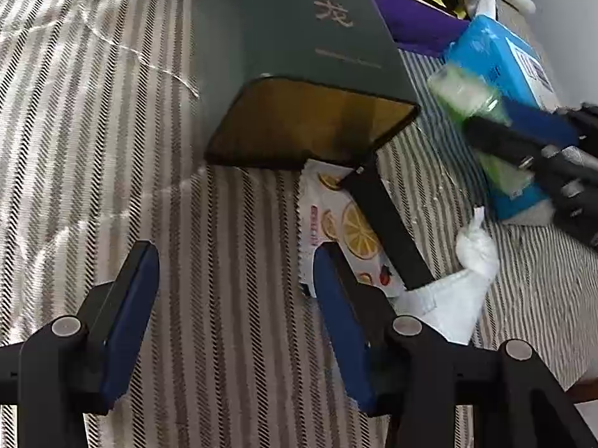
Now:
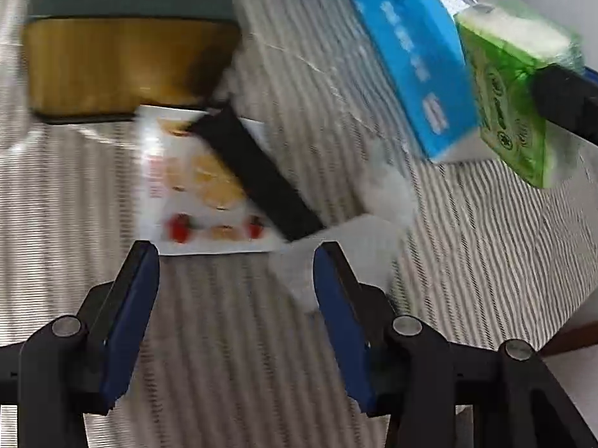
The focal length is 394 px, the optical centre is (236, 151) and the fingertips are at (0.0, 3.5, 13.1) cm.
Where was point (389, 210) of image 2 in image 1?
[475, 266]
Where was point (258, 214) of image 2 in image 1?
[387, 264]
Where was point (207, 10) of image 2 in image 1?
[399, 91]
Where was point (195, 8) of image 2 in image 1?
[390, 88]
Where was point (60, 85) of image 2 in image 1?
[255, 133]
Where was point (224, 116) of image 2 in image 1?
[369, 175]
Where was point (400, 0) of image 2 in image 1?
[493, 77]
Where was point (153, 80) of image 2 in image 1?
[330, 140]
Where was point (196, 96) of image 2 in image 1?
[347, 155]
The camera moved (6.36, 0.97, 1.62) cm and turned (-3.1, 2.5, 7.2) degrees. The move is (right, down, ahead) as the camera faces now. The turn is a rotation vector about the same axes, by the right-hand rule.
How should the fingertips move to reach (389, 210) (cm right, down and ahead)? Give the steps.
In image 1: (475, 266)
Lens distortion: too large to triangulate
Depth: about 19.6 cm
Right of the camera: about 8.2 cm
Down from the camera: about 3.1 cm
Offset = (right, down, depth) - fingertips = (8.2, 3.1, 19.6) - (0.0, 3.5, 13.1) = (8.2, -0.4, 6.5) cm
Would closing now pinch that exact spot? no
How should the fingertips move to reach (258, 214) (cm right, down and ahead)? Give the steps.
In image 1: (387, 264)
Lens distortion: too large to triangulate
Depth: about 17.0 cm
Right of the camera = (x - centre x) * depth / focal length = (258 - 236) * 17.0 / 394 = 0.9 cm
Down from the camera = (y - centre y) * depth / focal length = (214 - 151) * 17.0 / 394 = 2.7 cm
Offset = (right, down, depth) - fingertips = (0.9, 2.7, 17.0) - (0.0, 3.5, 13.1) = (0.9, -0.8, 3.9) cm
Would closing now pinch that exact spot? no
